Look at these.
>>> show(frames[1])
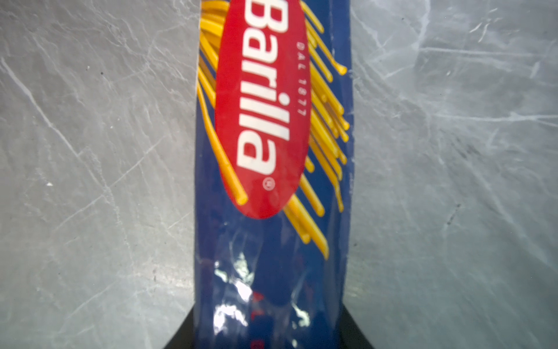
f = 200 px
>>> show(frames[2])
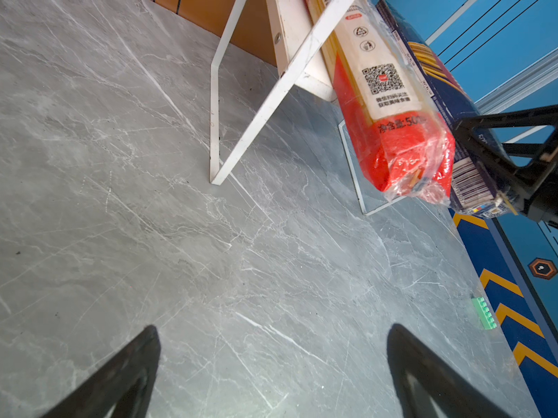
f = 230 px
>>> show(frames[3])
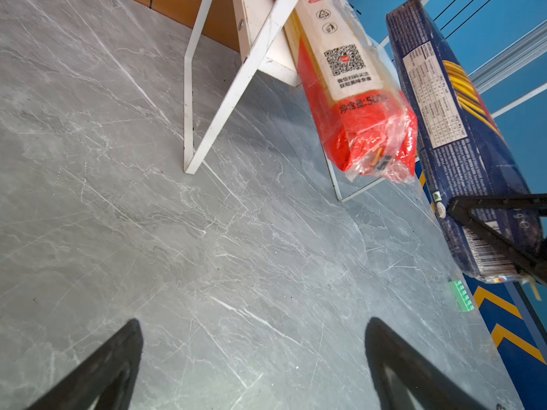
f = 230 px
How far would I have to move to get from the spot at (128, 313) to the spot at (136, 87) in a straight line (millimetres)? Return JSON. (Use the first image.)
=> {"result_mm": 121}
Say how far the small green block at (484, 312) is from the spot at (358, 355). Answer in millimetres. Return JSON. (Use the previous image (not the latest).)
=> {"result_mm": 409}
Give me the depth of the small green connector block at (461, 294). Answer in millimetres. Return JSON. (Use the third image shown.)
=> {"result_mm": 545}
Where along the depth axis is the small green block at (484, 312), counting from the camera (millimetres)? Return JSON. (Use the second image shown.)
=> {"result_mm": 518}
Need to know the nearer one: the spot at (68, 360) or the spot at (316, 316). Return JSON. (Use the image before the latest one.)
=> {"result": "spot at (68, 360)"}
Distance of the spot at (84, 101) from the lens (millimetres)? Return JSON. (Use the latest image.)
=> {"result_mm": 237}
